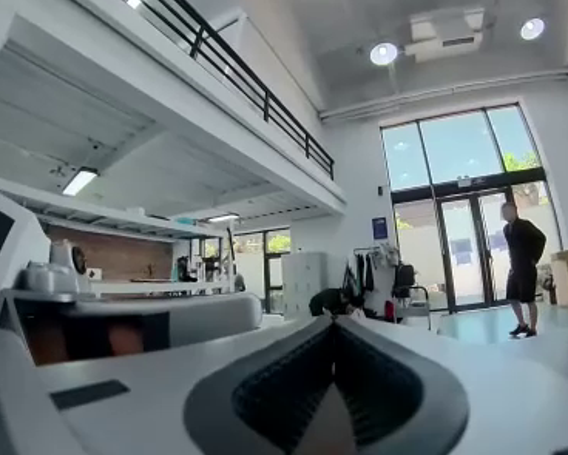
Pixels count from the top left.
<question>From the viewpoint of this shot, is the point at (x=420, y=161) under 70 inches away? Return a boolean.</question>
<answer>false</answer>
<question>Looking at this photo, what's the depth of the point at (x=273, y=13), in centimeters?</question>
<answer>Around 325.2 centimeters.</answer>
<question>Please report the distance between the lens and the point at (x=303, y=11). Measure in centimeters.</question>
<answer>I'd say 336.0 centimeters.</answer>
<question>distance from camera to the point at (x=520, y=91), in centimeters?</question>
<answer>301.2 centimeters.</answer>
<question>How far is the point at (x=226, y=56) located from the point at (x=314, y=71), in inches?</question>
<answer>roughly 102.0 inches</answer>
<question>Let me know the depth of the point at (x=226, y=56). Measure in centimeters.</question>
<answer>I'd estimate 267.4 centimeters.</answer>
